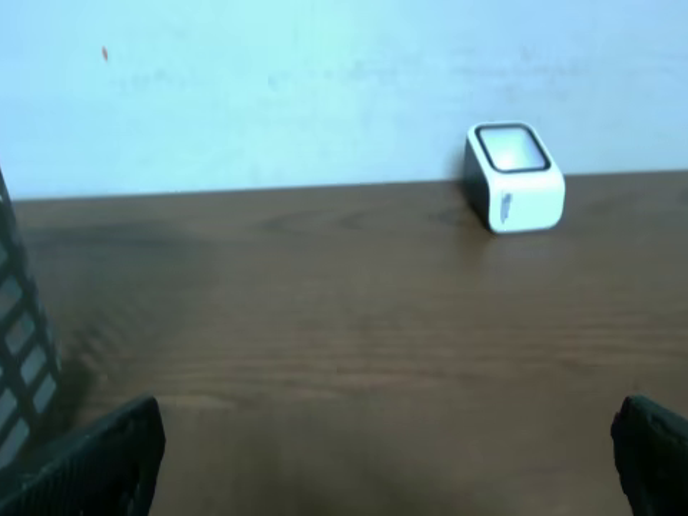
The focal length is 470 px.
point (561,359) depth (from camera) ... 35.3 centimetres
deeper object, point (313,399) vs point (291,231) ... point (291,231)
larger camera distance point (260,277) or point (516,102) ... point (516,102)
point (159,290) range from camera ... 45.1 centimetres
distance from camera to point (187,422) ... 32.5 centimetres
